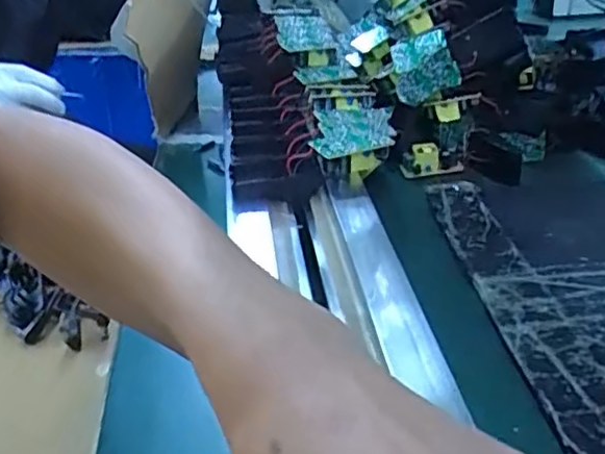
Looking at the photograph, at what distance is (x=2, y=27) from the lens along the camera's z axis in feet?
3.207

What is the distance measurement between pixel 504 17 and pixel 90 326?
1.874 feet

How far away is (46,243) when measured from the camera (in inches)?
12.44

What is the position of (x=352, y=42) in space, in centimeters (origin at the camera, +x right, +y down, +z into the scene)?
(6.6, -24.5, 89.4)

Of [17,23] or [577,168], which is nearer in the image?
[577,168]

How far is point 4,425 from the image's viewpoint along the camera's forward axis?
1.464ft

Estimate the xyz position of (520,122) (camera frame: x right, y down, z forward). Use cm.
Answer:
(23.8, -11.5, 73.2)

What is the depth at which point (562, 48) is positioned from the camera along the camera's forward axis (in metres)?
0.817

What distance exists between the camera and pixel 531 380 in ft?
1.377

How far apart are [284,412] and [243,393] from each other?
0.019 metres

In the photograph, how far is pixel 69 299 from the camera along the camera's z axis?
0.546 m

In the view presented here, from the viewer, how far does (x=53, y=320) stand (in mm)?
537

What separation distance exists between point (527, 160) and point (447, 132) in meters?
0.095

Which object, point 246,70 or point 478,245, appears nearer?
point 478,245

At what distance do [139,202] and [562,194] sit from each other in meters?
0.502

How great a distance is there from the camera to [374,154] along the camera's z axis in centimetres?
56.2

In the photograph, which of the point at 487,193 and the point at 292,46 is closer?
the point at 487,193

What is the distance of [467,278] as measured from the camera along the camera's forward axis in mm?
533

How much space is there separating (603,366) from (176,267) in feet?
1.006

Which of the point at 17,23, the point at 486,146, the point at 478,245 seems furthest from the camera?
the point at 17,23

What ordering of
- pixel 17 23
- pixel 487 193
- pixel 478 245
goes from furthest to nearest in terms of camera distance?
pixel 17 23 → pixel 487 193 → pixel 478 245

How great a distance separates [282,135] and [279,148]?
21 mm

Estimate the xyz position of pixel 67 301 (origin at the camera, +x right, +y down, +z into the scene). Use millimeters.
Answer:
(-186, 59, 546)
